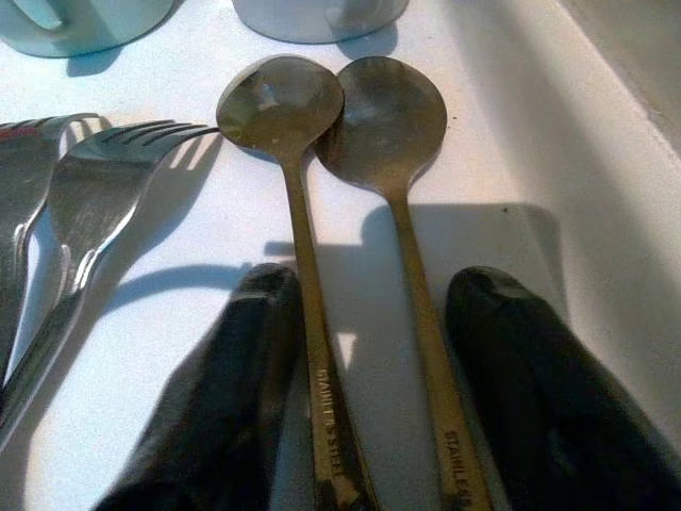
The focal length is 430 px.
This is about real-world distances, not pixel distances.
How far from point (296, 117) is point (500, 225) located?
2.73 inches

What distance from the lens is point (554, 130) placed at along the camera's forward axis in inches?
4.79

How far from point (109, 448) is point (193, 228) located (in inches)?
2.21

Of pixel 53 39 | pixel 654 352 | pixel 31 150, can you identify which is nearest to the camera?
pixel 654 352

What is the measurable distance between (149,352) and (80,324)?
20 millimetres

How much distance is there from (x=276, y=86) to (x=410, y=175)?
58 mm

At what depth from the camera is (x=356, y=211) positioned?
0.393 ft

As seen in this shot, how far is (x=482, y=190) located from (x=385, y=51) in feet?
0.224

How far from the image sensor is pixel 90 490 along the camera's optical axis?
8.5 cm

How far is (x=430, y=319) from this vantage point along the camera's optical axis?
0.314 feet

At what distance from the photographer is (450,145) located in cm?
12.9

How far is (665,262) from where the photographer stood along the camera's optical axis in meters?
0.096

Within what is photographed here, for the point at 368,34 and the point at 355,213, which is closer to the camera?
the point at 355,213

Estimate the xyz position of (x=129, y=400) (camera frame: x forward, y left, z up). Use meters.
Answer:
(0.094, 0.045, -0.033)

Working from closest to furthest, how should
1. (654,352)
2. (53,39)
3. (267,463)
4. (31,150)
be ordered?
(267,463)
(654,352)
(31,150)
(53,39)

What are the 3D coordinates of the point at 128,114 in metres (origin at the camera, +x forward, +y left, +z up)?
(0.146, 0.071, 0.046)

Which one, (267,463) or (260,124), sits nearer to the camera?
(267,463)

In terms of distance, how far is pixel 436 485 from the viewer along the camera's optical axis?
0.081m

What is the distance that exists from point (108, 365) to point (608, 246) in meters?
0.121

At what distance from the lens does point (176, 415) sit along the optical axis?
0.060 m

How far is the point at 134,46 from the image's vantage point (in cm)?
16.6

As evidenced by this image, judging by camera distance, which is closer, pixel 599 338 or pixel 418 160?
pixel 599 338

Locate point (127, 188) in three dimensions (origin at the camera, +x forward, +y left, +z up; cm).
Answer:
(10.6, 5.2, 1.5)
